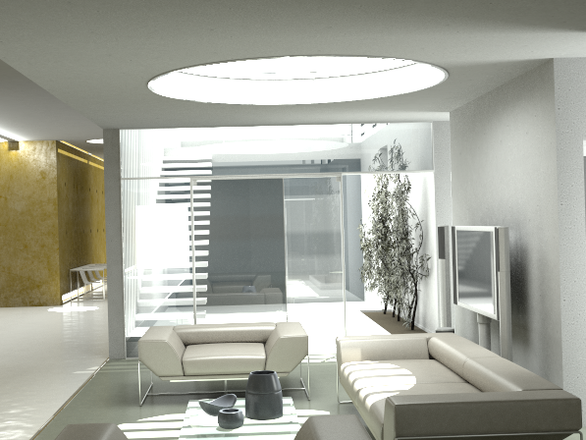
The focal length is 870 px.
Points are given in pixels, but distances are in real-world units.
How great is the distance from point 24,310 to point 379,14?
1306 centimetres

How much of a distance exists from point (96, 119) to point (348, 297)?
27.3ft

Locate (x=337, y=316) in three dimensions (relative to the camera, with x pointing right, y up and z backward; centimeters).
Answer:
(52, -114, -1028)

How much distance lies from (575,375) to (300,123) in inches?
190

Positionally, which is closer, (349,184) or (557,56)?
(557,56)

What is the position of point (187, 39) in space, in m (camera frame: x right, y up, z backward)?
(-0.65, 1.11, -5.37)

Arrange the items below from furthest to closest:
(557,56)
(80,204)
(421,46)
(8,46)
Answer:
(80,204) → (557,56) → (421,46) → (8,46)

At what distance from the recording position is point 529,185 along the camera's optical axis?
277 inches

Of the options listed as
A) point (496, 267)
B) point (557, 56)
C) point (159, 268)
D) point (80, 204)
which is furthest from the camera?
point (80, 204)

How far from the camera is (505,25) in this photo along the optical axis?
5.26m

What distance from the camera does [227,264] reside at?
10.2 m

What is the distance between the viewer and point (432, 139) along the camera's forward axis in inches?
409

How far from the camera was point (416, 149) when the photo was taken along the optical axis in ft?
34.1

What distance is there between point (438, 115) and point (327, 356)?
3.01m

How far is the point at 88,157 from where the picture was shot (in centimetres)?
2096

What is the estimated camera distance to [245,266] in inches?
402

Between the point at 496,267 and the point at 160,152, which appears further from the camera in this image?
the point at 160,152

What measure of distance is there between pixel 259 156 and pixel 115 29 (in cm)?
530

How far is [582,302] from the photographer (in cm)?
644

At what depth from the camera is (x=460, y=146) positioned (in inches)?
360

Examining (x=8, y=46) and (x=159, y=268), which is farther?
(x=159, y=268)

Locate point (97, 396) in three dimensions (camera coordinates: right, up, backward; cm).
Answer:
(-180, -162, -795)

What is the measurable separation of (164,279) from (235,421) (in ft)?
15.4
